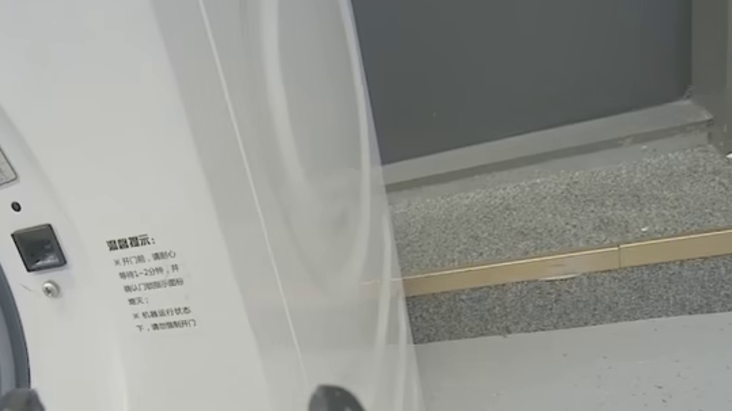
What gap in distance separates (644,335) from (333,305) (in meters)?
0.65

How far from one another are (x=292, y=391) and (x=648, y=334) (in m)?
0.74

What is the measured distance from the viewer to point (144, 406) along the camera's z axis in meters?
0.30

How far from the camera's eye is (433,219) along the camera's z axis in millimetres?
1108

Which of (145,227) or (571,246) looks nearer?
(145,227)

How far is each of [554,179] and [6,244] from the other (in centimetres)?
95.9

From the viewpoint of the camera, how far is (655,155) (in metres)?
1.16

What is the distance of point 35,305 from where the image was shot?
1.017 ft

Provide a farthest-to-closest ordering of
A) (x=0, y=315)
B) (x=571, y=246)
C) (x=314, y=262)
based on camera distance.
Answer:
(x=571, y=246) > (x=314, y=262) > (x=0, y=315)

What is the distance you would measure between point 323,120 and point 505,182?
73.3cm

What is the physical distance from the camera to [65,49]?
0.24 metres

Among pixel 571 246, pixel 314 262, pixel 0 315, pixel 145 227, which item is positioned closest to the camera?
pixel 145 227

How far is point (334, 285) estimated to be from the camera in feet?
1.45

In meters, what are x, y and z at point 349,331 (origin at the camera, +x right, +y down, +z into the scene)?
(-0.011, 0.085, 0.463)

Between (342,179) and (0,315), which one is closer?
(0,315)

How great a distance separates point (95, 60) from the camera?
24.2 centimetres

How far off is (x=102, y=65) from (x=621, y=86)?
3.534 ft

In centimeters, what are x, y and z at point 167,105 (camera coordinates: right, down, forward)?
(-7.3, -3.8, 24.8)

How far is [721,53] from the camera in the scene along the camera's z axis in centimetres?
110.4

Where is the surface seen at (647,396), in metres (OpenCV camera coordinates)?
(0.313, 0.222, 0.847)

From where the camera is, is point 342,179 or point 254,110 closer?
point 254,110

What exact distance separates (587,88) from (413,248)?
1.291 ft

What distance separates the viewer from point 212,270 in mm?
272
